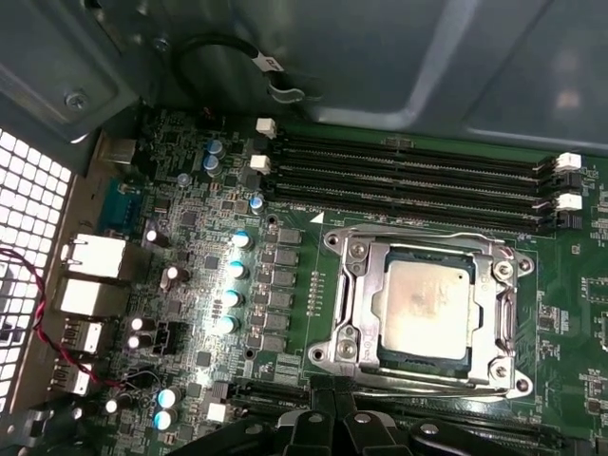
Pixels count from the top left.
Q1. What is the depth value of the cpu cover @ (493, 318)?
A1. 0.171 m, roughly.

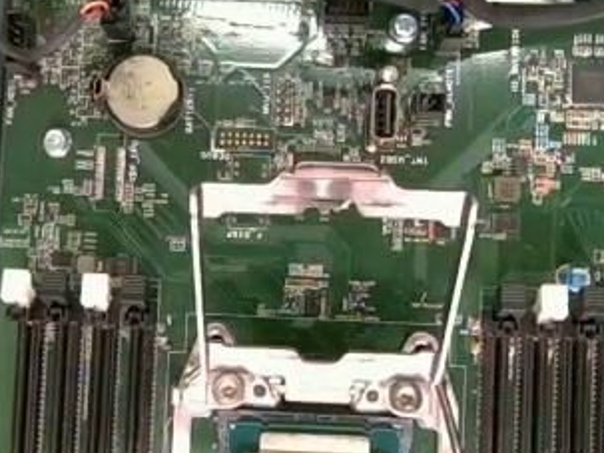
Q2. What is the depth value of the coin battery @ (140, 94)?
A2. 0.212 m, roughly.

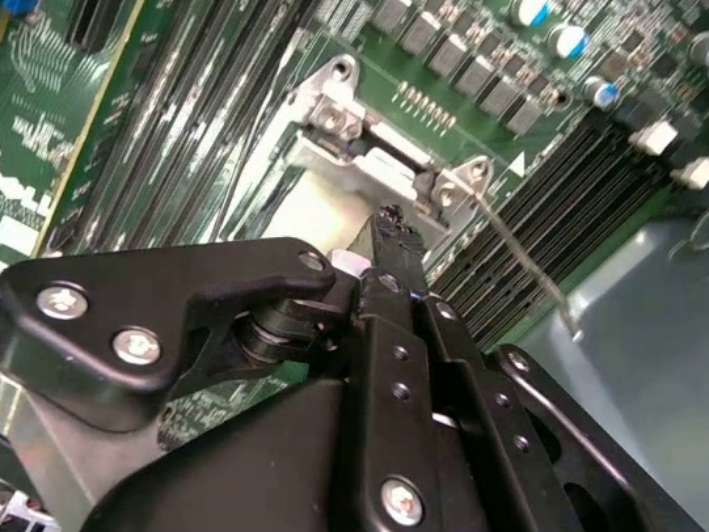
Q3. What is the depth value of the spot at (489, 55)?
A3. 0.156 m, roughly.

